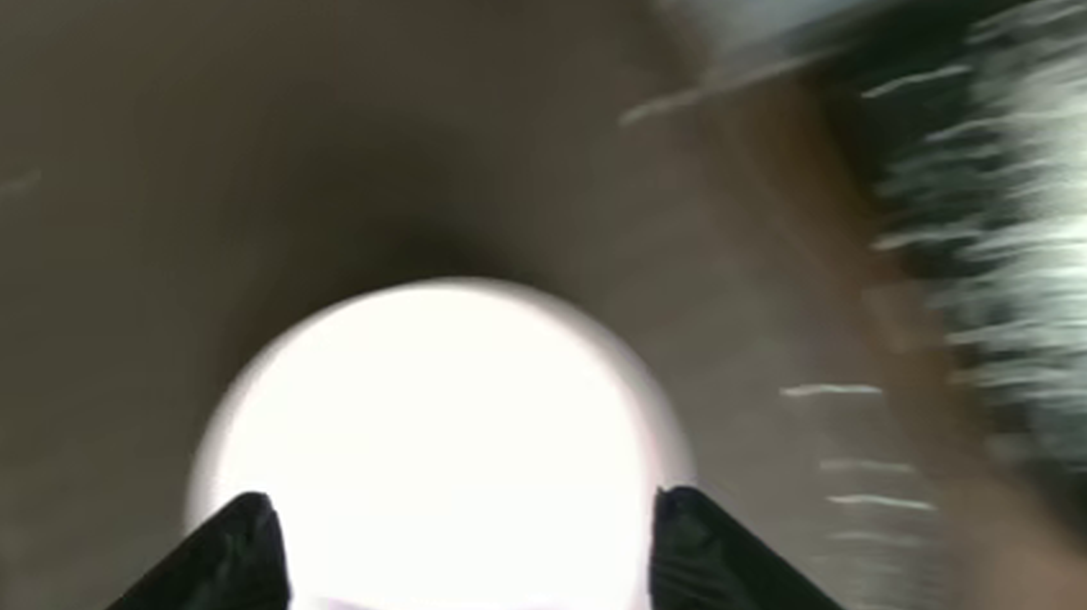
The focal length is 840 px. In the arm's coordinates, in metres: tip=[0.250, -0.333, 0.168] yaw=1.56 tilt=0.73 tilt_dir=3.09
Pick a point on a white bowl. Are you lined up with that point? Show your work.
White bowl: pixel (439, 447)
Going straight down, the gripper lands at: (433, 496)
Offset right in the image ~ 0.002 m
Offset up in the image ~ 0.015 m
Image right, in the arm's axes = (cos(yaw), sin(yaw)) = (cos(1.56), sin(1.56)) = (0.011, 1.000)
Image up, in the arm's axes = (-sin(yaw), cos(yaw)) = (-1.000, 0.011)
Move = offset right * image right + offset up * image up = 0.002 * (0.011, 1.000) + 0.015 * (-1.000, 0.011) = (-0.015, 0.002) m
Target = tip + move = (0.250, -0.333) + (-0.015, 0.002) = (0.235, -0.331) m
Length of the move = sqrt((-0.015)**2 + 0.002**2) = 0.015 m
Lined up (within 0.02 m)? 0.015 < 0.02, so yes
